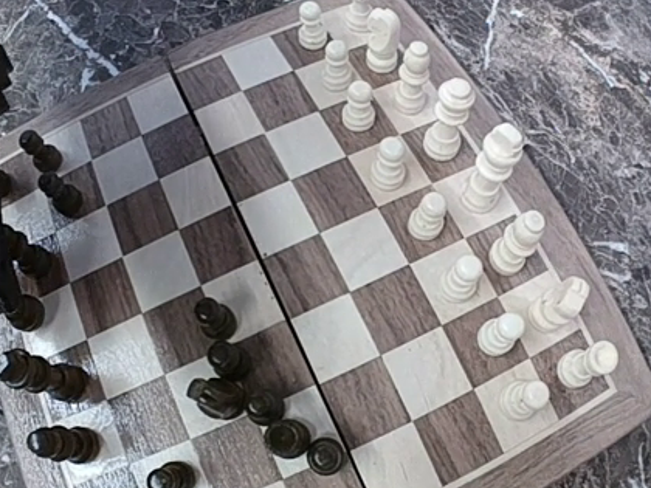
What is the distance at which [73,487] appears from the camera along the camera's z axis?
0.198 m

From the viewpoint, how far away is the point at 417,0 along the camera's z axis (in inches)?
13.05

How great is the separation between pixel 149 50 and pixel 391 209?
197 mm

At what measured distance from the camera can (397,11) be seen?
0.966 ft

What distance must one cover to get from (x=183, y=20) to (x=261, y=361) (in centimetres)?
23.9

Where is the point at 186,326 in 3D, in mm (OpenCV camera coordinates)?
(-61, 36, 225)

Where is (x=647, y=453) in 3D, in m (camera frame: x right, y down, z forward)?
(0.167, 0.100, 0.224)

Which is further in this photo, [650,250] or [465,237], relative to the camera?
[650,250]

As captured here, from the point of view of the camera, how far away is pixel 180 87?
0.278m

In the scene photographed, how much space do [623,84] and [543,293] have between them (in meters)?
0.179

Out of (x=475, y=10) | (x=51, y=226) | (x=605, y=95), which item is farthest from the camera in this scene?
(x=475, y=10)

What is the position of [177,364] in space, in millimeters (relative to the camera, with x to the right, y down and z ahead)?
(-64, 52, 219)

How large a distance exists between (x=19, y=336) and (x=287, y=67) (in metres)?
0.197

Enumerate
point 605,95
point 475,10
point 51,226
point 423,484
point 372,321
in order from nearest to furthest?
point 423,484
point 372,321
point 51,226
point 605,95
point 475,10

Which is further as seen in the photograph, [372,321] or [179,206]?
[179,206]

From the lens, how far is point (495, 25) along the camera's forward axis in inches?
12.70

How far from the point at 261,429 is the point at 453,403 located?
8.1 cm

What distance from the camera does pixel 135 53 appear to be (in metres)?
0.320

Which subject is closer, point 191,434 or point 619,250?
point 191,434

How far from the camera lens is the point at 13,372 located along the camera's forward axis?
16.9 centimetres

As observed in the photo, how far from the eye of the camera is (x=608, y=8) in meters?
0.333

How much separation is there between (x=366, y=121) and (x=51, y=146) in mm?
165

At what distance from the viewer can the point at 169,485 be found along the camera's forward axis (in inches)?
7.27
